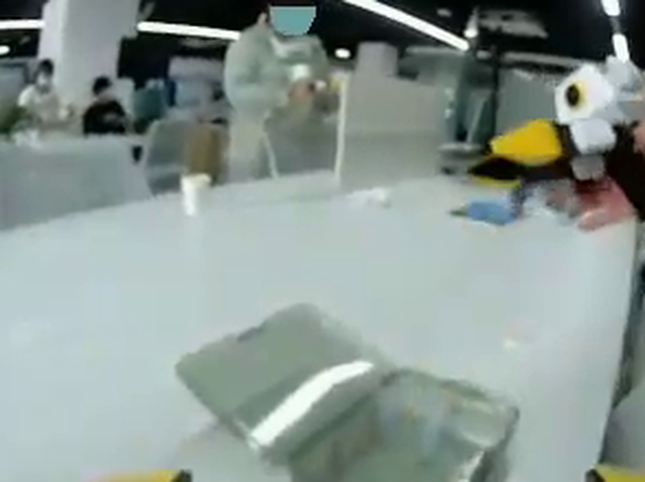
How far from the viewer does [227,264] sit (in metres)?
0.776

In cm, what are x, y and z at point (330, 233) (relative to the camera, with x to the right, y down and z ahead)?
(1.6, -1.7, 99.4)

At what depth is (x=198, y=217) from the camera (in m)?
1.074

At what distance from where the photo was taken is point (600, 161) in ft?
0.976

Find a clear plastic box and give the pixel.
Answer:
[358, 432]

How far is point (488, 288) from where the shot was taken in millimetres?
720

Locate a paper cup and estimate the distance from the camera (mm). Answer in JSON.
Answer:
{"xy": [194, 193], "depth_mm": 1127}

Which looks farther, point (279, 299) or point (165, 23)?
point (165, 23)

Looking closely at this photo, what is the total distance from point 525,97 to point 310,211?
509.9 cm

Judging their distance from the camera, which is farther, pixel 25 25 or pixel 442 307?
pixel 25 25

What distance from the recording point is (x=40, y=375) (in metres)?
0.422

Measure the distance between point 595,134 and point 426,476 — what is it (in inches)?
11.21

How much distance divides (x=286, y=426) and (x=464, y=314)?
1.230 feet

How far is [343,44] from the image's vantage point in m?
5.281

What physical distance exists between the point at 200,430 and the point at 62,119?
3992mm

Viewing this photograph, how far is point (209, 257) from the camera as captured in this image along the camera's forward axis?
80.9 cm

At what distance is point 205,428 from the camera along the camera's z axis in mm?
375

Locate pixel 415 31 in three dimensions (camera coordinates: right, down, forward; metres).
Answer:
(1.075, -2.590, 5.250)

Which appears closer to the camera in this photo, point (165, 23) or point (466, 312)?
point (466, 312)
